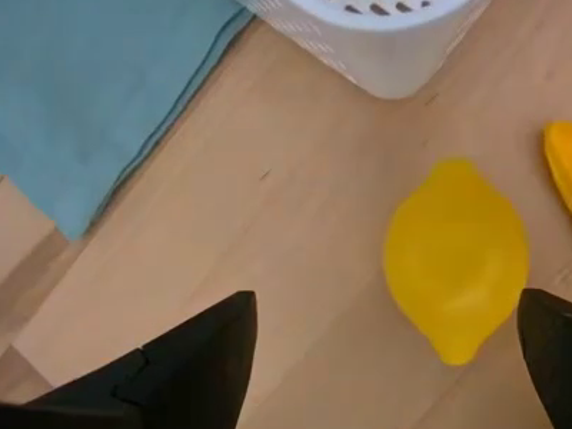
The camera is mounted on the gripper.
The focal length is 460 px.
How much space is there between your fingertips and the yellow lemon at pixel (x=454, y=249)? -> approx. 3.3cm
